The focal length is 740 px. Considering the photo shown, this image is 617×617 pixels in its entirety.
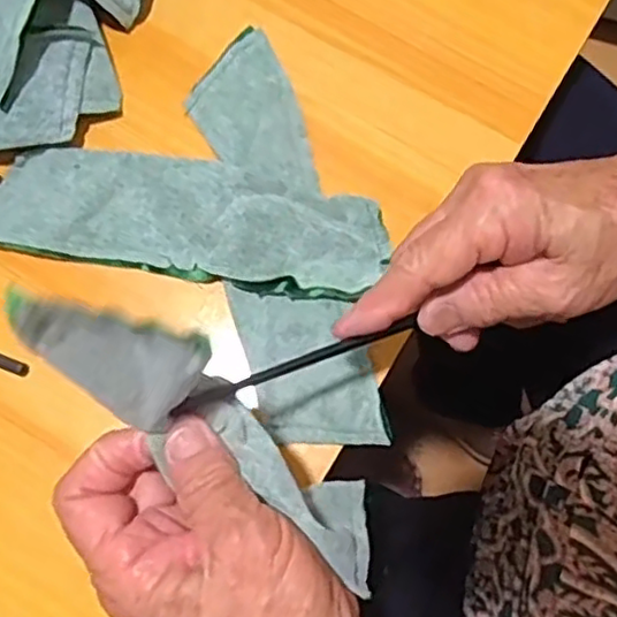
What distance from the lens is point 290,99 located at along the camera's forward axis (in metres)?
0.419

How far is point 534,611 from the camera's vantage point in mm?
329

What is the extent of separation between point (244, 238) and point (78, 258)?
0.091 metres

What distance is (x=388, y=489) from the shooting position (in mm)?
774

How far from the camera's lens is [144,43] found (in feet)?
1.405

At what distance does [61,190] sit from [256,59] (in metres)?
0.132

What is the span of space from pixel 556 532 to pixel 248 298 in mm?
192

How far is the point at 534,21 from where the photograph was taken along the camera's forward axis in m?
0.428

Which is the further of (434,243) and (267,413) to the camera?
(267,413)

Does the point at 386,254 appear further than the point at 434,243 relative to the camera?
Yes

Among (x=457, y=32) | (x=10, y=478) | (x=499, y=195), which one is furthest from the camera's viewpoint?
(x=457, y=32)

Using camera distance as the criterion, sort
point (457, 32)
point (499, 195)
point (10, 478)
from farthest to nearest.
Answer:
point (457, 32)
point (10, 478)
point (499, 195)

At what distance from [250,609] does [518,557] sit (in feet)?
0.604

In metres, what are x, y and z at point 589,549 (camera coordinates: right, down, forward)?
(0.117, 0.100, 0.306)

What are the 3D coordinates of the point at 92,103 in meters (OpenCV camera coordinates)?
(-0.118, -0.113, 0.406)

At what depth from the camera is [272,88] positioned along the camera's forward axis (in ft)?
1.357

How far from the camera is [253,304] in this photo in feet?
1.301

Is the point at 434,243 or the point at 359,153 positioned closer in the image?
the point at 434,243

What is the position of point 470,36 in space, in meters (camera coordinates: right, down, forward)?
(0.095, -0.160, 0.428)

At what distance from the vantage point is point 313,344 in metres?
0.389

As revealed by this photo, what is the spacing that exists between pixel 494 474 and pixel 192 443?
0.257 metres

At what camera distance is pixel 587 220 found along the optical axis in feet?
0.934

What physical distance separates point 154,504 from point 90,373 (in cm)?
8.0
